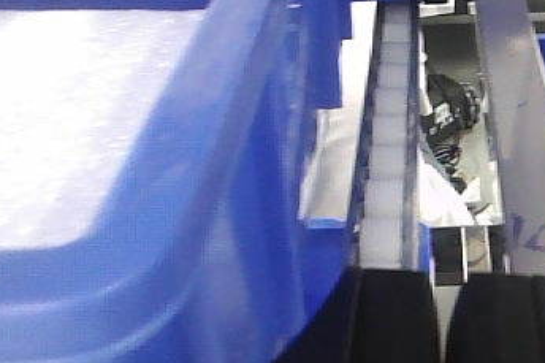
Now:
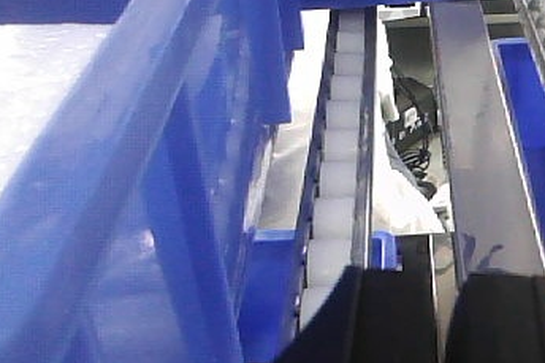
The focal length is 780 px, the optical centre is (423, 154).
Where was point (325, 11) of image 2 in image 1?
[372, 3]
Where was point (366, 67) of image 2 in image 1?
[412, 56]
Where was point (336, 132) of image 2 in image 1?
[385, 118]
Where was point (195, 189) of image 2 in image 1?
[272, 161]
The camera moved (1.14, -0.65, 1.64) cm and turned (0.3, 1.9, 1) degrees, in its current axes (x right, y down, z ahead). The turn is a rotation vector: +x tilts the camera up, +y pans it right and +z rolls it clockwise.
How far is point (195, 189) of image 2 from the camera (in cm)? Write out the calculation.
Same point in image 1: (272, 161)
Lens distortion: small
Corrected for the turn = (272, 161) rotated by (-0.3, -1.9, -1) degrees = (245, 168)
Disparity in x = 245 - 195 = 50 px
Pixels from centre = 245 - 423 = -178 px
Depth = (focal length · move right - pixels from centre · move ahead) / disparity = (780 · 1.14 - (-178) · 1.64) / 50 = (889.2 - (-291.92)) / 50 = 1181.12 / 50 = 23.6 cm
